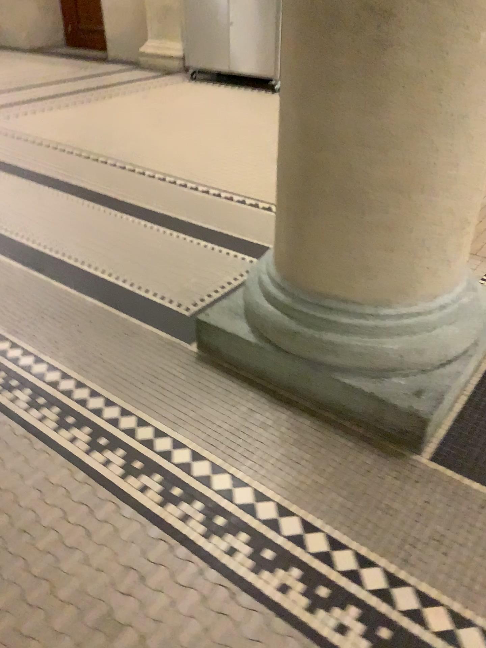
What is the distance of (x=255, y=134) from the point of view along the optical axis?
12.6ft

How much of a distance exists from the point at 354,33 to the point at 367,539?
3.31 ft

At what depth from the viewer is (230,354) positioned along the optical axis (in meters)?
1.56

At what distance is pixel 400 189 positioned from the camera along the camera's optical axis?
1.19 m

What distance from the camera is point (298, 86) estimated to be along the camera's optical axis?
118cm

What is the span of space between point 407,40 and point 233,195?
179 centimetres

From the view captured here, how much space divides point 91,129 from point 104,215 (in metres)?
1.71

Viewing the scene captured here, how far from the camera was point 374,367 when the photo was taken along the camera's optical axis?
1.34 metres

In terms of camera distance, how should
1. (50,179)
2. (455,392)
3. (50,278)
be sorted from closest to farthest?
(455,392)
(50,278)
(50,179)

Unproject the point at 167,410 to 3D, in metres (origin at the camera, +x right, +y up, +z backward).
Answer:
(-0.20, -0.24, -1.42)

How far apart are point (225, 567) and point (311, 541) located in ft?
0.59

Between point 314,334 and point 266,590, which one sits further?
point 314,334

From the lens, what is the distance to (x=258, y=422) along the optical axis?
138 cm

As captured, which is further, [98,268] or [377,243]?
[98,268]

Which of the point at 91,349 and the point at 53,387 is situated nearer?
the point at 53,387

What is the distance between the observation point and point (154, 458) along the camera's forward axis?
127 centimetres

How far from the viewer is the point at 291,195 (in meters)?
1.35

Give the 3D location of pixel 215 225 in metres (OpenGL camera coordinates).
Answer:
(-0.12, 0.42, -2.45)

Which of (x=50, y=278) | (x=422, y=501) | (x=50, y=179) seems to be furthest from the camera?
(x=50, y=179)

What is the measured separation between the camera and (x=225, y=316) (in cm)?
160

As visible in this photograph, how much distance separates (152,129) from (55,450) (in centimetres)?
318

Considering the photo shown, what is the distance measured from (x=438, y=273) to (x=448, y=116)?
0.39 m

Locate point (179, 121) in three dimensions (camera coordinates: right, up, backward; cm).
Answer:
(-48, 151, -417)
